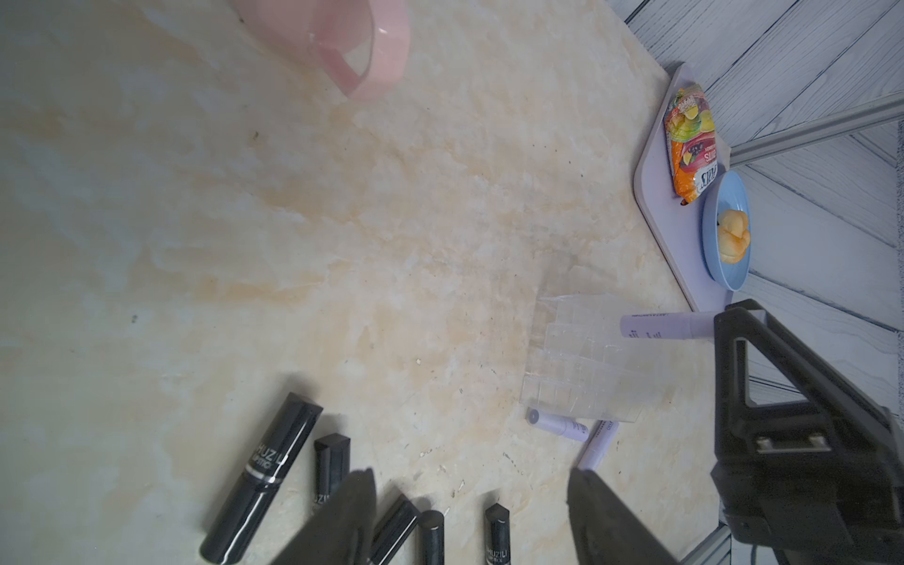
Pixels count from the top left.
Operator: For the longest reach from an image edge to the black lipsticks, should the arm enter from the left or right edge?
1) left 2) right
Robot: 2
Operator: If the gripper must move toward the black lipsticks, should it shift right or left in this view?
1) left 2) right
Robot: 1
